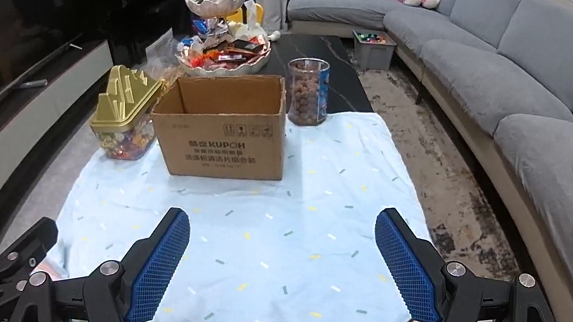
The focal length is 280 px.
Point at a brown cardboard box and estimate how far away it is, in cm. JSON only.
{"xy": [221, 128], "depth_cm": 45.8}
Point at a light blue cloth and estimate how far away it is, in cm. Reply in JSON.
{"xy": [282, 267], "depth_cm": 38.1}
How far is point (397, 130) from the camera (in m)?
1.316
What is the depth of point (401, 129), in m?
1.322
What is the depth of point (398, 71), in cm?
188.3
